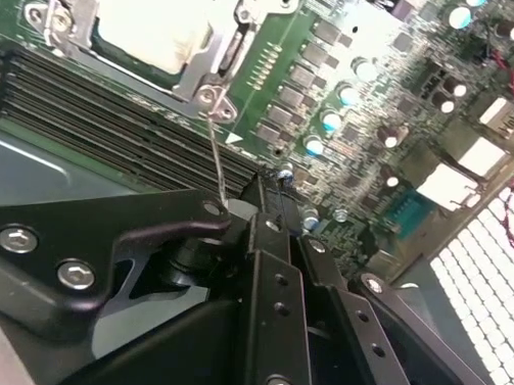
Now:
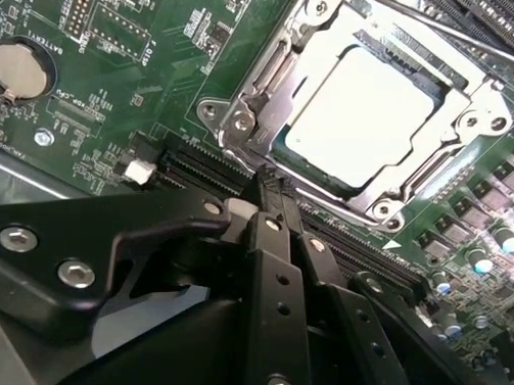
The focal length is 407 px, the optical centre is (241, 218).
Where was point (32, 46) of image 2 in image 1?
out of view
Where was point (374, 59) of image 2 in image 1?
out of view
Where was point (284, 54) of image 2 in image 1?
out of view
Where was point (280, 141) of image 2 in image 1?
[95, 34]
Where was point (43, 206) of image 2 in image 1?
on the gripper
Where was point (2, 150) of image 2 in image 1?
out of view
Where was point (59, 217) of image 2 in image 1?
on the gripper
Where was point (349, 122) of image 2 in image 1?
[148, 8]
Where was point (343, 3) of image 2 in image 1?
out of view
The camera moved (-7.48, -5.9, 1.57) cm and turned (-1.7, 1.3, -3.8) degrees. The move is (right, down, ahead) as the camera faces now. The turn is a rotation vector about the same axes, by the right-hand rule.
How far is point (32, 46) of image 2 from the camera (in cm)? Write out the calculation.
In image 1: out of view, so can't triangulate
Depth by eye ≈ 14.2 cm
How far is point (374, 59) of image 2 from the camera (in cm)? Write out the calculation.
In image 1: out of view, so can't triangulate
Depth by eye ≈ 13.3 cm
